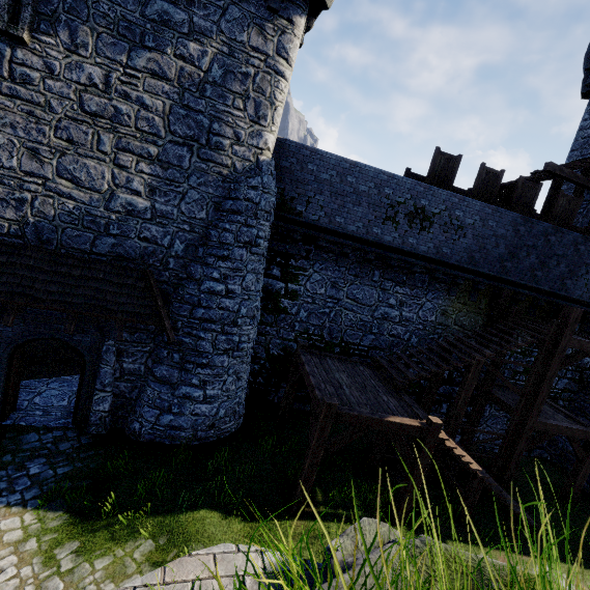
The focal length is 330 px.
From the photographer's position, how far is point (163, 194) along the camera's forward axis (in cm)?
927

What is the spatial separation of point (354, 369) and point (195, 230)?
6.97 meters

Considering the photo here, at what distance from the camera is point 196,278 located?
9.88 meters

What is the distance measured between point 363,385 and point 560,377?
1172 centimetres

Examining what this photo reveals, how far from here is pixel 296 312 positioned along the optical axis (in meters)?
13.3

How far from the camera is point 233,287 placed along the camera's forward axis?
9990 mm

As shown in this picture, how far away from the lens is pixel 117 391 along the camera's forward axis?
10.3 m

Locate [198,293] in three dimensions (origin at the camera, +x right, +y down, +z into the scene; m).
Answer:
(-2.88, -0.05, 9.84)

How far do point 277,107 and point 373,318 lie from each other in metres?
8.65

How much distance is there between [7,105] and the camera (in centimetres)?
771

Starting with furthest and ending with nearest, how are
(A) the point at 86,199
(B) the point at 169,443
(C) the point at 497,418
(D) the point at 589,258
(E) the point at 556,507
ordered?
(C) the point at 497,418
(D) the point at 589,258
(E) the point at 556,507
(B) the point at 169,443
(A) the point at 86,199

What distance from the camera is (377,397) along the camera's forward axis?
32.4ft

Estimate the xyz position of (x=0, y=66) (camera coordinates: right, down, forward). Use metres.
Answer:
(-6.92, -5.36, 7.49)

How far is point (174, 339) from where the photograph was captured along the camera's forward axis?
922 centimetres

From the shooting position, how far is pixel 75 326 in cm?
859

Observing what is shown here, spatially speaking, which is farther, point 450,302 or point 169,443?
point 450,302

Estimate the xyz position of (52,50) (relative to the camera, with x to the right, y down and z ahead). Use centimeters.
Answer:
(-585, -591, 770)

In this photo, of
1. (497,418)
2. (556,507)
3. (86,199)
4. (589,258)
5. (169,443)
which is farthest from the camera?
(497,418)

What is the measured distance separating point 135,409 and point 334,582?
992 cm

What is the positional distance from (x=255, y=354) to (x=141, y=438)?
494 cm

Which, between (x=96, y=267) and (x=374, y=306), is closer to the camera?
(x=96, y=267)

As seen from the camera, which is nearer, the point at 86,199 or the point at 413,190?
the point at 86,199

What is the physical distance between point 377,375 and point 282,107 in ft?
30.3
